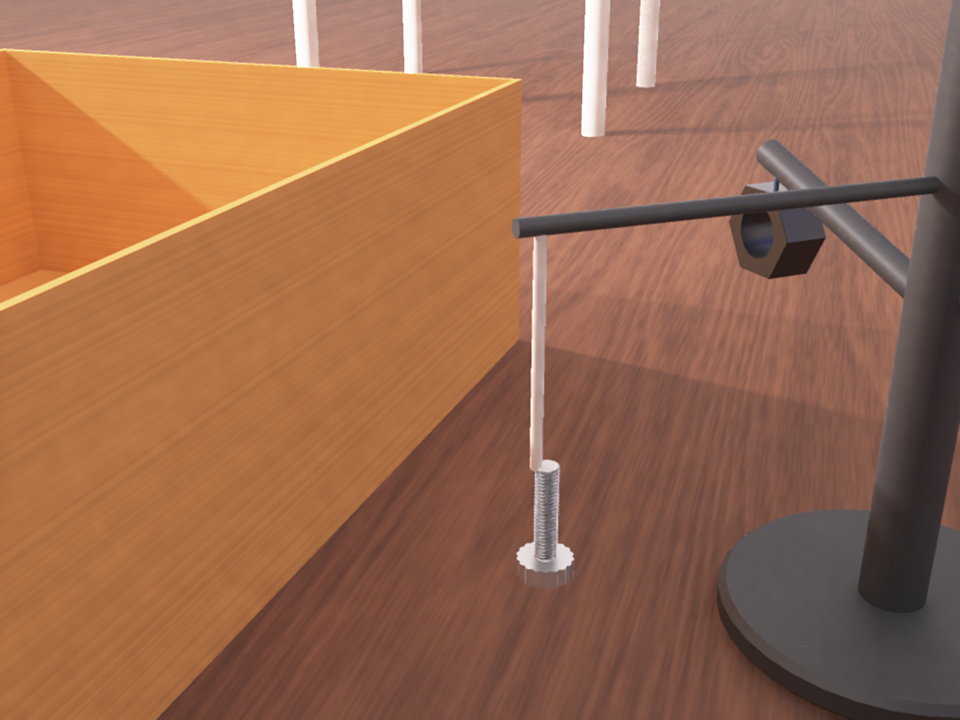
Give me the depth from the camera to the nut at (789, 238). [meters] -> 0.470 m
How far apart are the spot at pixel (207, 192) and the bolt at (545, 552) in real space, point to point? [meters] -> 0.496 m
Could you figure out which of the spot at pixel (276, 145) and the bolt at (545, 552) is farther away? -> The spot at pixel (276, 145)
